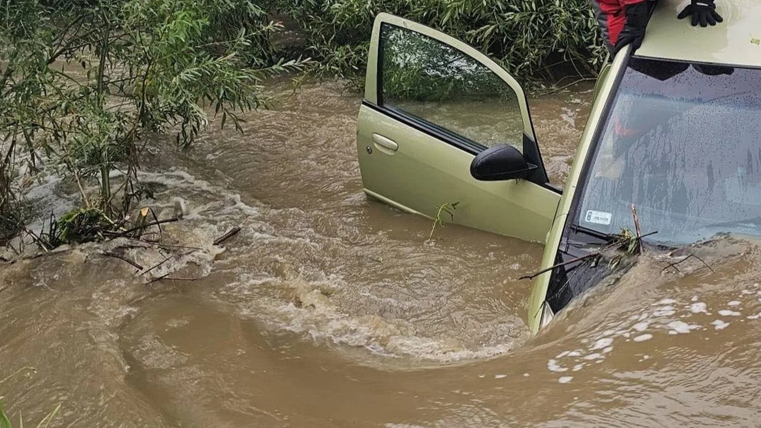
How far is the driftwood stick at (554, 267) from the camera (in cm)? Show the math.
Endpoints: (517, 279), (600, 254)
Actual span ≈ 30.3 cm
Span in pixels = √((600 − 517)² + (279 − 254)²) = 87 px
Focal length ≈ 920 px
Distance = focal length × actual span / span in pixels = 920 × 30.3 / 87 = 320.4 cm
